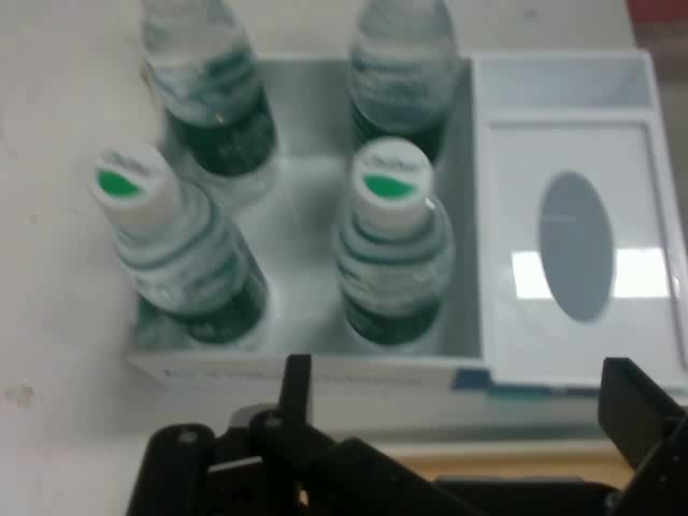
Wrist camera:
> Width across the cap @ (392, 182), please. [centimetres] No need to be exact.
Just about 3 cm.
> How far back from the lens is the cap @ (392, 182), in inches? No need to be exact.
Roughly 10 in from the viewpoint.
